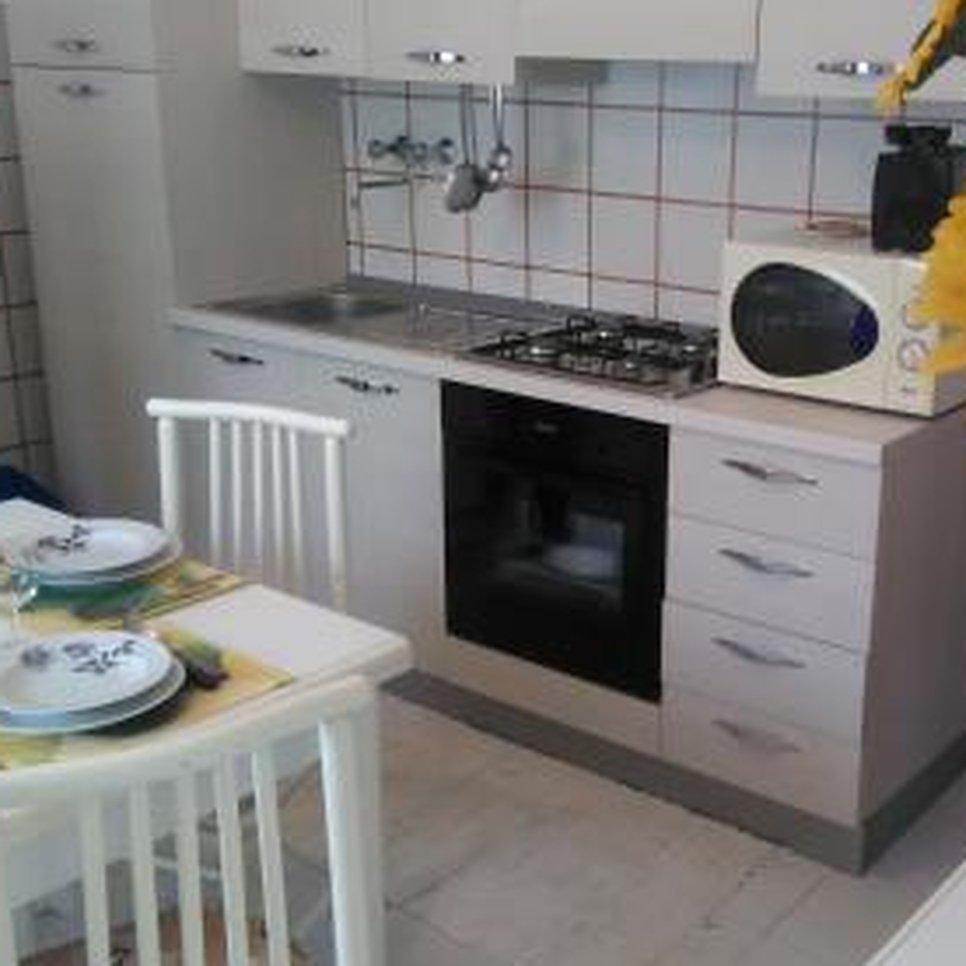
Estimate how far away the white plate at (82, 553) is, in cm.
185.8
